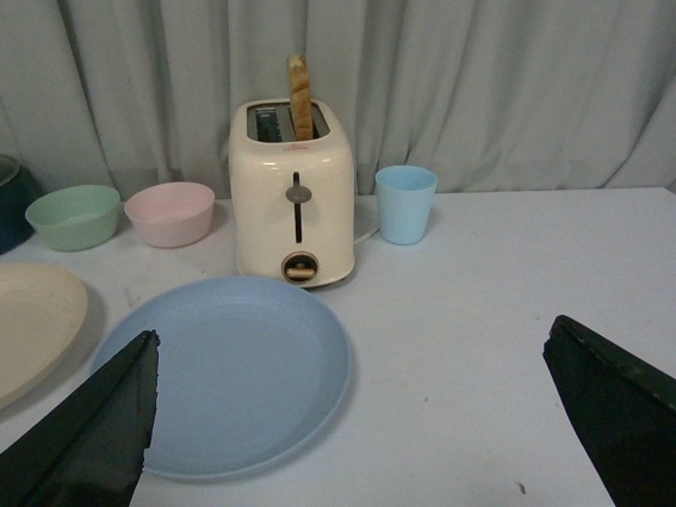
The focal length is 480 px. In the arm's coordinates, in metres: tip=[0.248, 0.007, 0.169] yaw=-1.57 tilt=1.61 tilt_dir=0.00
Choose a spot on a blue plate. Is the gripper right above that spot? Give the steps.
Blue plate: at (229, 370)
Where the gripper would land: below the picture
Error right in the picture: about -0.076 m
Error up in the picture: about 0.242 m
Picture right, in the arm's axes = (cos(yaw), sin(yaw)) = (cos(-1.57), sin(-1.57)) = (0.001, -1.000)
Picture up, in the arm's axes = (-sin(yaw), cos(yaw)) = (1.000, 0.001)
Move = error right * picture right + error up * picture up = -0.076 * (0.001, -1.000) + 0.242 * (1.000, 0.001) = (0.242, 0.076) m
New position = tip + move = (0.248, 0.007) + (0.242, 0.076) = (0.490, 0.083) m
Distance to move = sqrt(0.242^2 + 0.076^2) = 0.254 m
Lined up (within 0.02 m)? 0.254 >= 0.02, so no
